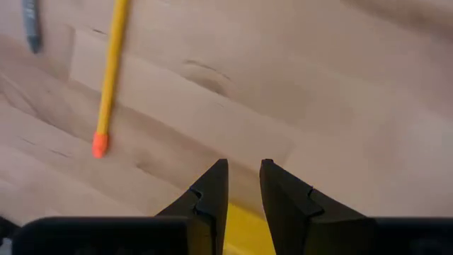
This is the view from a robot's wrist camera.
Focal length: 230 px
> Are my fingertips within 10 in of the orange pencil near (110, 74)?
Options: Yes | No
Yes
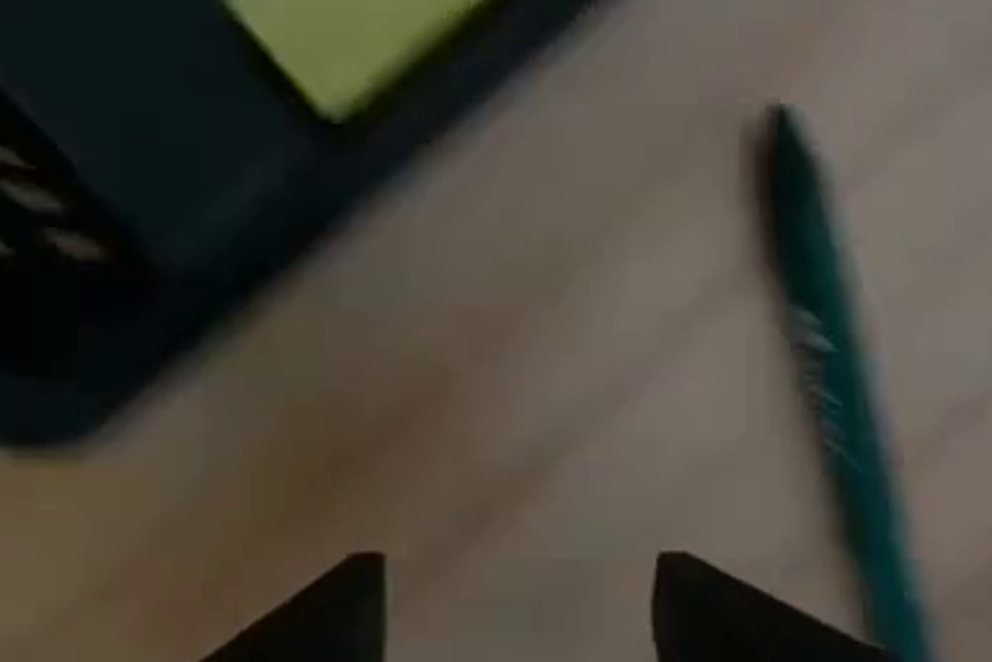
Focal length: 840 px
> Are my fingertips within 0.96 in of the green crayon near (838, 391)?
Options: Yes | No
No
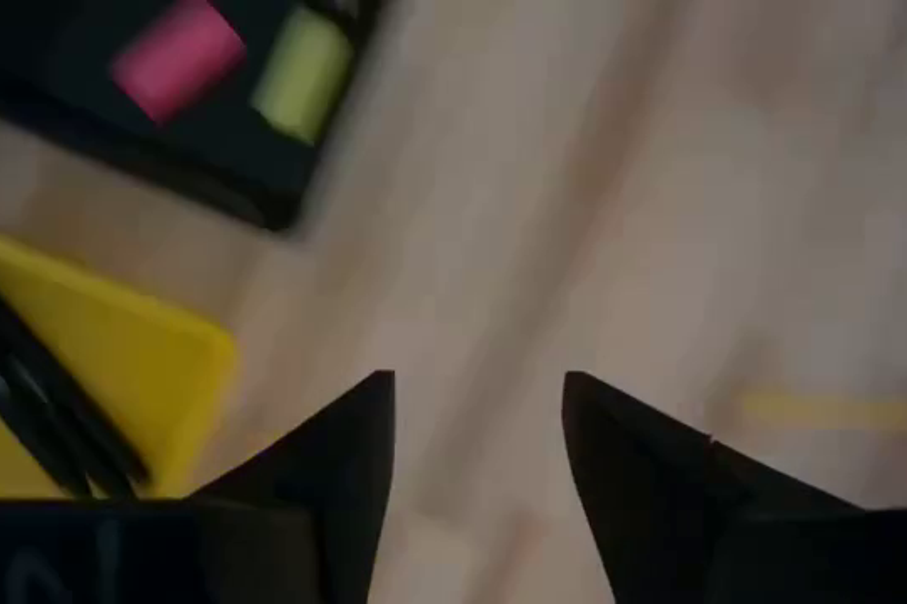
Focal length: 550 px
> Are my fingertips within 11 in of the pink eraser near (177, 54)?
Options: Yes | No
Yes
